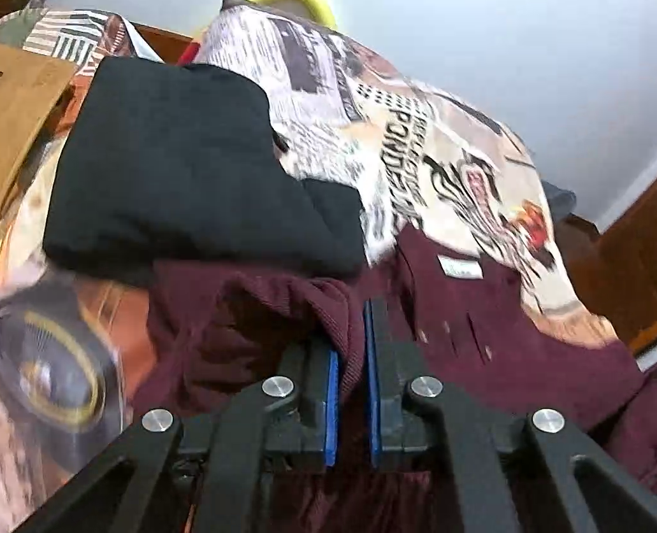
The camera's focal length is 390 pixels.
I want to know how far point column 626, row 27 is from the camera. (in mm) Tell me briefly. I'd say 1068 mm.
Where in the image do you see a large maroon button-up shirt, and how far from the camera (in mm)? column 506, row 349, 371 mm
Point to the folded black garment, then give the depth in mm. column 175, row 171, 281 mm
